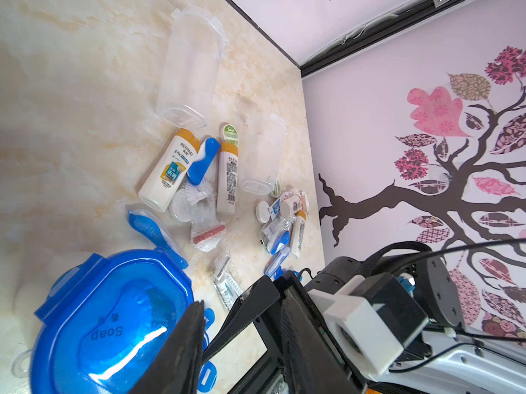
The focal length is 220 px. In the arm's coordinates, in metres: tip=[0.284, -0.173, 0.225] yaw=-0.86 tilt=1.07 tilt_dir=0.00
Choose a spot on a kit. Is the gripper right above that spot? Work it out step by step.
Kit: pixel (107, 332)
Where the gripper would land: (153, 294)
Offset right in the image: about -0.024 m
Offset up in the image: about -0.016 m
Image right, in the arm's axes = (cos(yaw), sin(yaw)) = (cos(-0.86), sin(-0.86)) = (0.652, -0.758)
Image up, in the arm's axes = (-sin(yaw), cos(yaw)) = (0.758, 0.652)
Move = offset right * image right + offset up * image up = -0.024 * (0.652, -0.758) + (-0.016) * (0.758, 0.652) = (-0.028, 0.008) m
Goal = tip + move = (0.284, -0.173) + (-0.028, 0.008) = (0.256, -0.165) m
Distance to move = sqrt((-0.028)^2 + 0.008^2) = 0.029 m
Lined up (within 0.02 m)? 0.029 >= 0.02, so no
